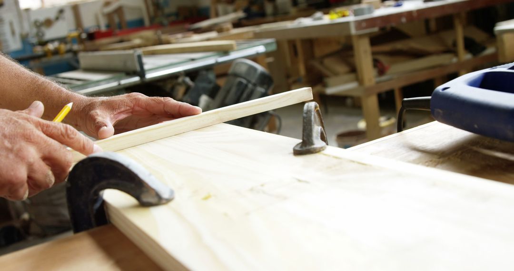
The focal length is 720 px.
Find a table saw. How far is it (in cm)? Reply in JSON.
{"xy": [150, 66], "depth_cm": 209.3}
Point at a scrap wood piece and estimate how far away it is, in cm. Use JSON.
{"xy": [200, 120], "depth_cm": 107.5}
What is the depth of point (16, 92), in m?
1.279
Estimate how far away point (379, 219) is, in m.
0.751
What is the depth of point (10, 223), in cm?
267.5
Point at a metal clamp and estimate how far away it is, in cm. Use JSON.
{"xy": [105, 179], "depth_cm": 85.8}
